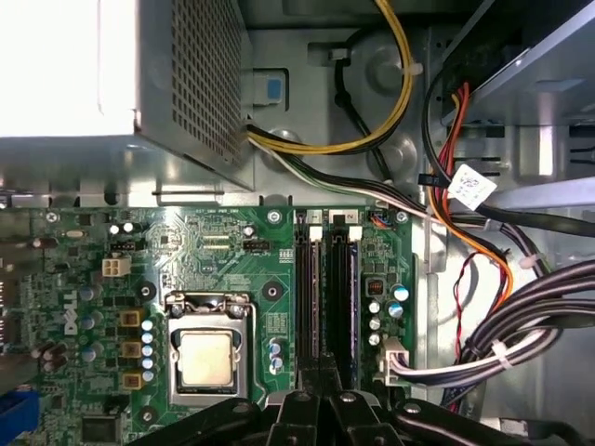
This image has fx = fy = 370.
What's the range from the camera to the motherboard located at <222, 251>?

21.4 cm

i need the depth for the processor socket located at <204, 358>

20.9 cm

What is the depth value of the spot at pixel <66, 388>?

21.8 cm

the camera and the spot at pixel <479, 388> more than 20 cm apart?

Nope

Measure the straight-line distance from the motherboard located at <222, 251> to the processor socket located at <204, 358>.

6.1 cm

